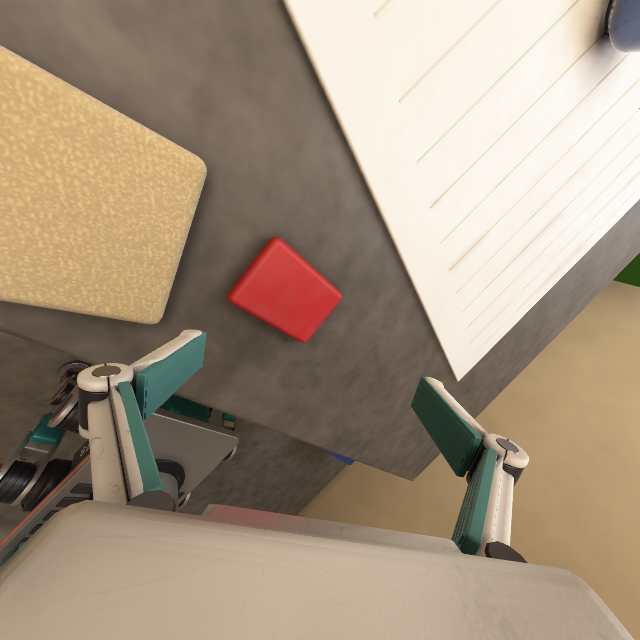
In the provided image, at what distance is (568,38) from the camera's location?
1.084 feet

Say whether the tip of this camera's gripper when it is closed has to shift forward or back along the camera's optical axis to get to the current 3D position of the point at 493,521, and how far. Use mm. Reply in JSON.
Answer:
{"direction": "back", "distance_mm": 94}

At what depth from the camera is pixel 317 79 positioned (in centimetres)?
22.8

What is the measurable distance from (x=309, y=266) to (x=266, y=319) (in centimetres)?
8.2

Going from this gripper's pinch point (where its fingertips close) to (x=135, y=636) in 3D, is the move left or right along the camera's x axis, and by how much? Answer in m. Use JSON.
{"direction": "left", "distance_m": 0.017}

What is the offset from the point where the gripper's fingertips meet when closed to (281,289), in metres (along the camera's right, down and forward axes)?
(-0.041, -0.070, 0.123)

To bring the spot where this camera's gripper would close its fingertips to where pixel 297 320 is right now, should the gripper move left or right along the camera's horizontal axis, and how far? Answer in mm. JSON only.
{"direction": "left", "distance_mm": 25}

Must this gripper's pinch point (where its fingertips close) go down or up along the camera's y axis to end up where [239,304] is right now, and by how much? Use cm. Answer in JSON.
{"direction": "up", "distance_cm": 5.1}

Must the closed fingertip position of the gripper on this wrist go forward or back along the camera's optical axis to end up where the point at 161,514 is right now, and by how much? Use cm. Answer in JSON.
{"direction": "back", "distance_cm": 12.7}

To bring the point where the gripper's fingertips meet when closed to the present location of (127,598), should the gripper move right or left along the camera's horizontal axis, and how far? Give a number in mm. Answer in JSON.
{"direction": "left", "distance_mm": 20}

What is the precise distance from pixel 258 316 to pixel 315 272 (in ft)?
0.284

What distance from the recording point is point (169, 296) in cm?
25.5

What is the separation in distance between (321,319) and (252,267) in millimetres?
119

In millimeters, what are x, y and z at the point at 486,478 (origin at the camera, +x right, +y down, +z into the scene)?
(61, 58, 91)

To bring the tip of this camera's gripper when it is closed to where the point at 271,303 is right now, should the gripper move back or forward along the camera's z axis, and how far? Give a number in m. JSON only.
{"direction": "forward", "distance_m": 0.125}

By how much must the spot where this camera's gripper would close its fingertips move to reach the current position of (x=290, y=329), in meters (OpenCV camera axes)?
(-0.034, -0.022, 0.157)

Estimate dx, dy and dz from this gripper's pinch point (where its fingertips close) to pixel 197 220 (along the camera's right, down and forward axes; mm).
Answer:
(-111, -128, 67)

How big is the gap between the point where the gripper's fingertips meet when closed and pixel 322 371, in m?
0.259

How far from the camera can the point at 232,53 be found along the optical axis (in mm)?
195

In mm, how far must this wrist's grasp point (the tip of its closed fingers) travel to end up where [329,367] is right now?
262
